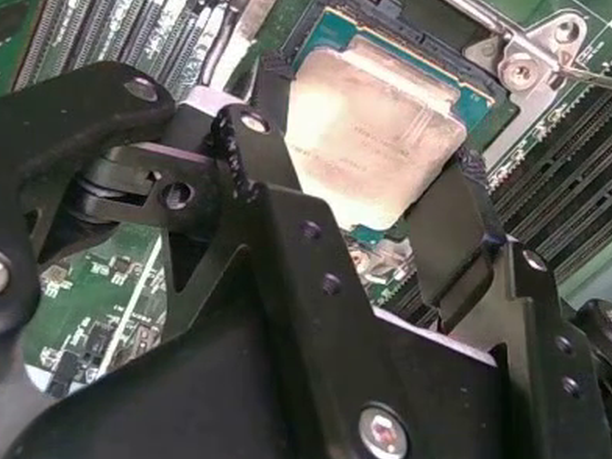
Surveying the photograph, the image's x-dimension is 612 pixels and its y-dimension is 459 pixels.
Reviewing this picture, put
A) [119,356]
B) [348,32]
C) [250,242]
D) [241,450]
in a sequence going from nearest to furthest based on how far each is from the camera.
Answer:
1. [241,450]
2. [250,242]
3. [348,32]
4. [119,356]

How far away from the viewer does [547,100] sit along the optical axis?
0.486 feet

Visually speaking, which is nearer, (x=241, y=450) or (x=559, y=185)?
(x=241, y=450)

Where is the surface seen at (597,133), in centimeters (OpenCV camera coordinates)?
(7.4, -2.4, 15.4)

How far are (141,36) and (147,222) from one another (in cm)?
5.9

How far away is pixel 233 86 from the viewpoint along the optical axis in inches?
5.87

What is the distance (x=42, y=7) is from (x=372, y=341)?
0.359 ft

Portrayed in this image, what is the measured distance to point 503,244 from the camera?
0.124m

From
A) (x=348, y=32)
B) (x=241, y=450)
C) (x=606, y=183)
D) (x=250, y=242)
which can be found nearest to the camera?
(x=241, y=450)

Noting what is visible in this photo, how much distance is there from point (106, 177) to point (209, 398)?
1.84 inches

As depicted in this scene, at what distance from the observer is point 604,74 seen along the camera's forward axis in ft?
0.475

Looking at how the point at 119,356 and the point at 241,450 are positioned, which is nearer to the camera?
the point at 241,450

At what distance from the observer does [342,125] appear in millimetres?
141

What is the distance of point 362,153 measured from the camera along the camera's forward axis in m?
0.146

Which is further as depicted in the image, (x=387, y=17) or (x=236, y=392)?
(x=387, y=17)

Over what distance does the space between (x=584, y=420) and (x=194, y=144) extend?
0.241 feet

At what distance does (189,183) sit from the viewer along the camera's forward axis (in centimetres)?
10.4

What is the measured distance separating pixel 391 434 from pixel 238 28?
10.4 cm

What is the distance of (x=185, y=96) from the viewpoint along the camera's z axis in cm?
15.1

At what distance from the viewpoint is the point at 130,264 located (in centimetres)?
19.1

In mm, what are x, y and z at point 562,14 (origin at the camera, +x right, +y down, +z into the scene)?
(59, -49, 135)

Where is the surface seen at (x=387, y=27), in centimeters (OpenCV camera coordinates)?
(1.8, -4.5, 13.5)
